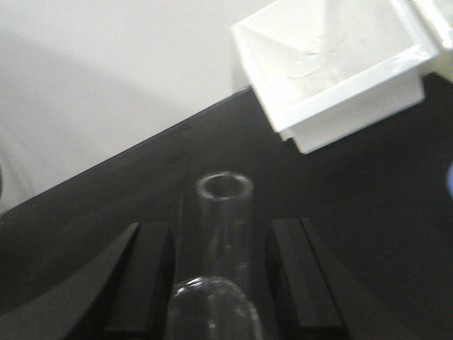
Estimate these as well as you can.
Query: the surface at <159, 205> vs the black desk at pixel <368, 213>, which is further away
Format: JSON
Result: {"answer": "surface at <159, 205>"}
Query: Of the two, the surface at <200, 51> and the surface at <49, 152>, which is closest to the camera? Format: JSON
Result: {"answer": "surface at <200, 51>"}
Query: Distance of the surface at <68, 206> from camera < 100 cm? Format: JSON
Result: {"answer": true}
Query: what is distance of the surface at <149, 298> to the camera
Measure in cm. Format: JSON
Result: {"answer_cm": 8}
